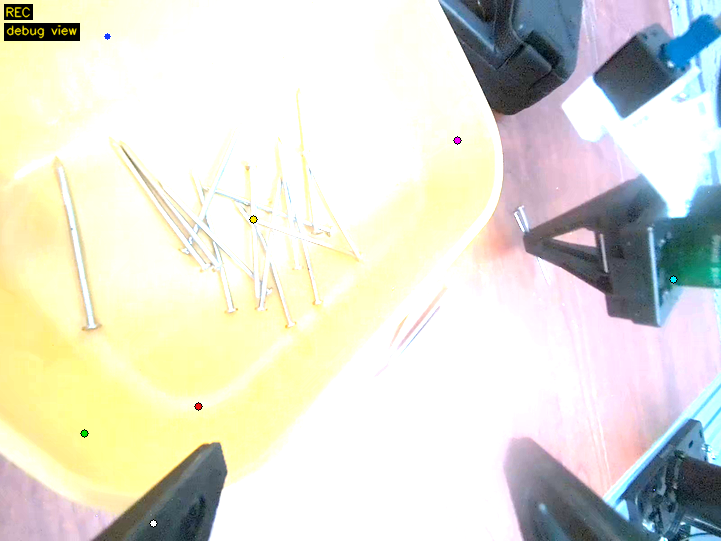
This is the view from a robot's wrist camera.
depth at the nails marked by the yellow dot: 17.4 cm.
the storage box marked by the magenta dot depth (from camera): 19.8 cm.
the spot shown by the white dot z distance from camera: 6.3 cm.
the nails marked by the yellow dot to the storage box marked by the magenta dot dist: 13.6 cm.
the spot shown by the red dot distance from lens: 15.9 cm.
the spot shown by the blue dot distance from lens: 12.7 cm.
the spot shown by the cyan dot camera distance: 18.4 cm.
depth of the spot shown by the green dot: 10.7 cm.
